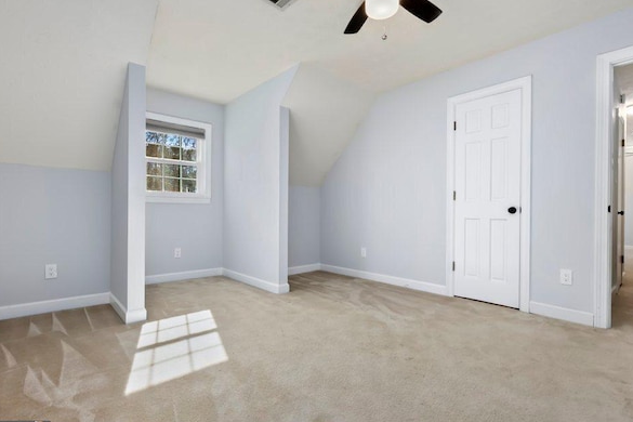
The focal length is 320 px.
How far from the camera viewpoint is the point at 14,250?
299cm

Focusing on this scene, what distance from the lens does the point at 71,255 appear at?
324cm

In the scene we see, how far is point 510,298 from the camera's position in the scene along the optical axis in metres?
3.00

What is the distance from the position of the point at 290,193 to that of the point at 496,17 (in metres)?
3.20

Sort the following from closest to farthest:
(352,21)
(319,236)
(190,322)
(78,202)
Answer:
1. (352,21)
2. (190,322)
3. (78,202)
4. (319,236)

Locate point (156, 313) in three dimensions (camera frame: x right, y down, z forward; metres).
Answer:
(-1.44, 0.92, 2.97)

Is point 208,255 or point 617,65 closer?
point 617,65

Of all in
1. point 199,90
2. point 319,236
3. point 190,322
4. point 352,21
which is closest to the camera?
point 352,21

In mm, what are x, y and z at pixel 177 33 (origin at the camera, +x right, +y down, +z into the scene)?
(-1177, -1518, 2808)

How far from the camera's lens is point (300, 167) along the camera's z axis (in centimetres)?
466

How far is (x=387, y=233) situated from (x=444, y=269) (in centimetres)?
87

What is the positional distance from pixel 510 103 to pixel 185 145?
154 inches

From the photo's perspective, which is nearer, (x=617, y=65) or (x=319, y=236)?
(x=617, y=65)

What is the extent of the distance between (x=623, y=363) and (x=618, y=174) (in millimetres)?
2526

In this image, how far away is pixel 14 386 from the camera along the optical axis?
69.3 inches

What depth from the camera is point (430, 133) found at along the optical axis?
3670mm

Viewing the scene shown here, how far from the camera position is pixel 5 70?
2.48m

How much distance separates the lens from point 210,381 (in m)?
1.78

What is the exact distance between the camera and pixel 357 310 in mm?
3050

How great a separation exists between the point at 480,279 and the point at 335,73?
2714 millimetres

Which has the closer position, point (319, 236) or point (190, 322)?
point (190, 322)

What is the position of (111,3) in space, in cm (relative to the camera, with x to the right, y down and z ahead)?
(-145, -147, 235)

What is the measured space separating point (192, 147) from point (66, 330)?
2.68m
